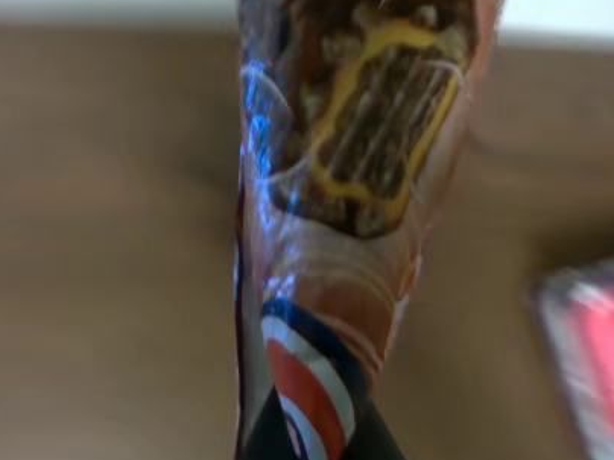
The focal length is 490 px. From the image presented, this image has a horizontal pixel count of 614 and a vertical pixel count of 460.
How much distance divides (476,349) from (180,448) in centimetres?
17.7

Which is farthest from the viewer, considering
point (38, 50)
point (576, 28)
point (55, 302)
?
point (576, 28)

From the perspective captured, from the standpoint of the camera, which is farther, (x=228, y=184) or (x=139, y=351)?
(x=228, y=184)

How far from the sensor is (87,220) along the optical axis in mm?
248

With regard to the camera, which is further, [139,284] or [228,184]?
[228,184]

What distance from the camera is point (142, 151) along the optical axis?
262 mm

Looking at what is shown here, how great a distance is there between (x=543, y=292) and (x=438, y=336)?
0.072 meters

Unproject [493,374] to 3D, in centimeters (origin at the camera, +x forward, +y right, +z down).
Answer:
(29.6, 11.2, 8.7)

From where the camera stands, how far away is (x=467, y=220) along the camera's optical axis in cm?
31.2

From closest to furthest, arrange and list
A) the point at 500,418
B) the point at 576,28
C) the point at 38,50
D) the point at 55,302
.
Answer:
1. the point at 55,302
2. the point at 38,50
3. the point at 500,418
4. the point at 576,28

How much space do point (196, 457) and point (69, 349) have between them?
0.265 ft

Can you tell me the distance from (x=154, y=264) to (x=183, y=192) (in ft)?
0.137

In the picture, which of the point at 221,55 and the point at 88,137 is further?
the point at 221,55

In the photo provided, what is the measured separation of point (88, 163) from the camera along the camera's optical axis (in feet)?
0.830

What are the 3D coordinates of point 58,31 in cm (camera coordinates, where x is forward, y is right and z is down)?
(26.2, -13.3, -10.6)

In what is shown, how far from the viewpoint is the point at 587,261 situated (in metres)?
0.334

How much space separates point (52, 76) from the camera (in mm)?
256

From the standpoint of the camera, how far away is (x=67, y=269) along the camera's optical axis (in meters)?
0.240

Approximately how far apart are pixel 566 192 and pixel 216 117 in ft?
0.793

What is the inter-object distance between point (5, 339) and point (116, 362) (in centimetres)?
5.1

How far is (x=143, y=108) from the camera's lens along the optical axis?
10.51 inches

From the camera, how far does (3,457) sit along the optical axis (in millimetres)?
217

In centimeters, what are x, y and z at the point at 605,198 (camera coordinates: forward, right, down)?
(35.0, 21.4, -2.3)
